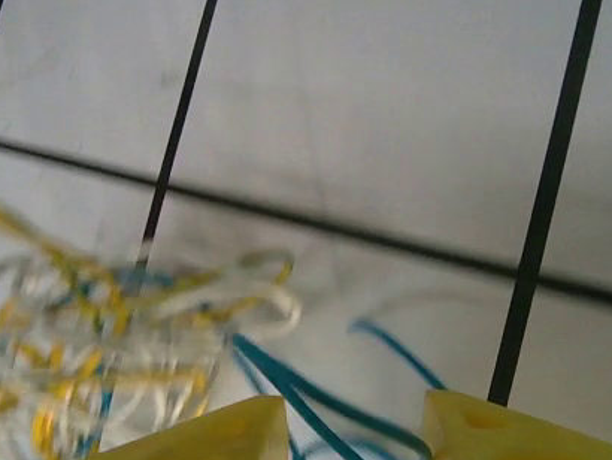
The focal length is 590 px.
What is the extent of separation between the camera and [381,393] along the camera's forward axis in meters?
0.127

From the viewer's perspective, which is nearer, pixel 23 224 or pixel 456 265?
pixel 456 265

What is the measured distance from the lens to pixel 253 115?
0.153 m

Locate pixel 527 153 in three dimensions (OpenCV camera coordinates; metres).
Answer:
(0.045, -0.016, 0.117)

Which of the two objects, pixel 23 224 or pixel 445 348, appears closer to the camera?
pixel 445 348

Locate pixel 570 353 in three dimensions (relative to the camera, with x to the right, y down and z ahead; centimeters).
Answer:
(5.0, 2.3, 10.9)

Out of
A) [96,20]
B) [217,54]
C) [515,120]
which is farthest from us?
[96,20]

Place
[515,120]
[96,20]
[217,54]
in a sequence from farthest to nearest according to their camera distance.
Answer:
1. [96,20]
2. [217,54]
3. [515,120]

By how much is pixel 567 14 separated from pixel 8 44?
0.185 metres

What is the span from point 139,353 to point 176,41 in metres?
0.087

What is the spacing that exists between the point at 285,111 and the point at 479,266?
0.203ft

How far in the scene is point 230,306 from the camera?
14.8cm

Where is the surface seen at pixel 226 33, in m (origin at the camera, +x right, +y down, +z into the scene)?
(-0.022, -0.054, 0.161)

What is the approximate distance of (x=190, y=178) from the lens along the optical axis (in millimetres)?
160

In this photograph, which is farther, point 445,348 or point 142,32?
point 142,32

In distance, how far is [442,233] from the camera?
0.407 feet

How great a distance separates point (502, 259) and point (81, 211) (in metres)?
0.124

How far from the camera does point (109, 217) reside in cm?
17.3

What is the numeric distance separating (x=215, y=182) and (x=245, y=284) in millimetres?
28

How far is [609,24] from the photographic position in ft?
0.366

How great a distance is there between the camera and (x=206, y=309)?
5.98 inches

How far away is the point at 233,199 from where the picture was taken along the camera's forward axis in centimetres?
15.2
